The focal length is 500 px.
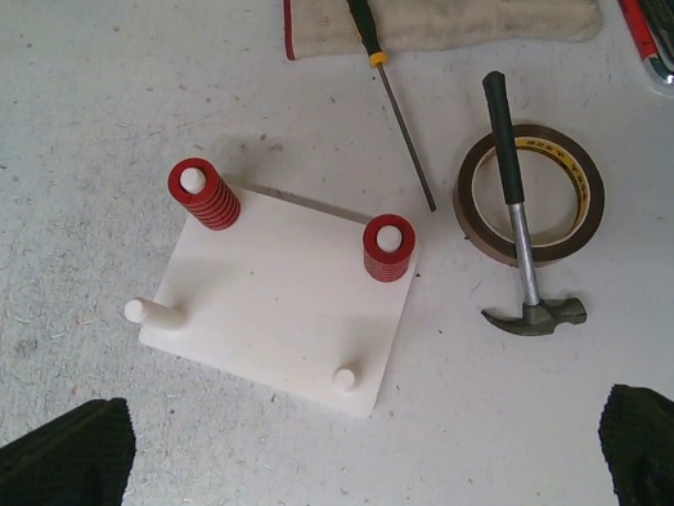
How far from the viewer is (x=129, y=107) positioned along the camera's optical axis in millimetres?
384

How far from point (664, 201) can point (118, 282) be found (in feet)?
1.28

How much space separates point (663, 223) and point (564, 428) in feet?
0.53

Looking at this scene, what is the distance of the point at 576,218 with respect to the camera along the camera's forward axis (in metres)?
0.34

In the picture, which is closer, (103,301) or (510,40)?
(103,301)

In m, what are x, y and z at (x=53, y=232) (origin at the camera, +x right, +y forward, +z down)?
(-0.205, 0.364, -0.015)

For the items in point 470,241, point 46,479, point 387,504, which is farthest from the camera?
point 470,241

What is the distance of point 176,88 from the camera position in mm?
386

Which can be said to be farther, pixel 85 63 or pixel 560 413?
pixel 85 63

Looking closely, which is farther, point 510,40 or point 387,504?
point 510,40

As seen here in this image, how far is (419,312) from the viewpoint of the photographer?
337mm

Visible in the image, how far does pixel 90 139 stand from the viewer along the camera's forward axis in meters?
0.38

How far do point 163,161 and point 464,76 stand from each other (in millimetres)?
236

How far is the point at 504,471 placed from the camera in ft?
1.02

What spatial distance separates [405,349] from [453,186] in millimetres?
121

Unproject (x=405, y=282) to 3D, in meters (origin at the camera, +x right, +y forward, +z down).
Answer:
(0.046, 0.330, 0.019)

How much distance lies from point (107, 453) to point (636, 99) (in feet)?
1.36

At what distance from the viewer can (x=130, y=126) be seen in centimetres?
38.1

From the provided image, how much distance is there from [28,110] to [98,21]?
0.09 m

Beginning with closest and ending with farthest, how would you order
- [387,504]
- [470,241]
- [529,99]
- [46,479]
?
[46,479]
[387,504]
[470,241]
[529,99]

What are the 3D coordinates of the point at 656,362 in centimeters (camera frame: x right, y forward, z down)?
(21.1, 32.1, 7.2)

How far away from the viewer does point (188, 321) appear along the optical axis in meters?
0.33

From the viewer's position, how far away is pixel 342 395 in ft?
1.03
